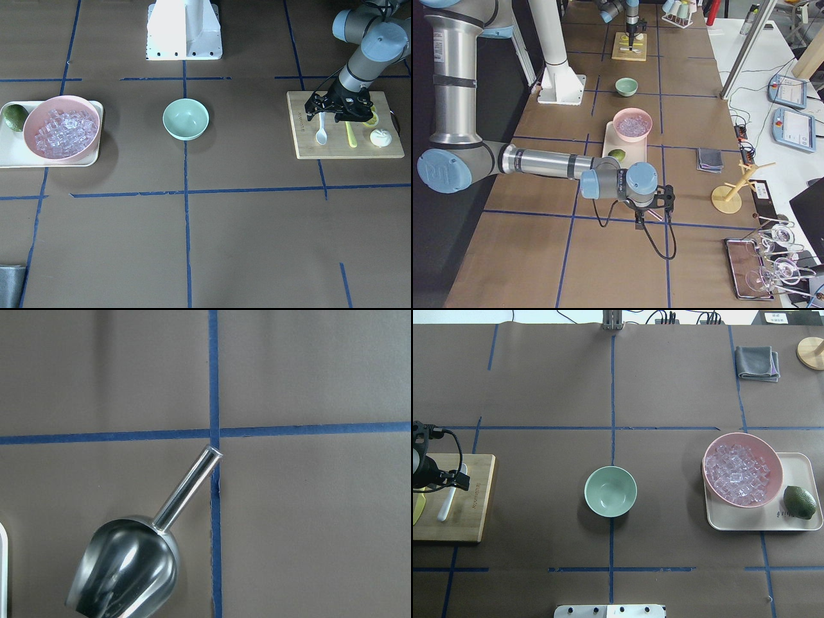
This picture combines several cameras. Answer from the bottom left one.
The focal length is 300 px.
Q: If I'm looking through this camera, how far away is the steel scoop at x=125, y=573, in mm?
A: Depth: 302 mm.
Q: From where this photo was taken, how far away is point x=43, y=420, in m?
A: That's 0.350 m.
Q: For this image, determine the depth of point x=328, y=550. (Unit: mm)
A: Looks like 311 mm.
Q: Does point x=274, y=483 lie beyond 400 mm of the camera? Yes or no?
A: No
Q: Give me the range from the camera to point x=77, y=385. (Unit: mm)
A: I'd say 347 mm.
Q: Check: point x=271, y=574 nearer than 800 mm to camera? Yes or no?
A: Yes
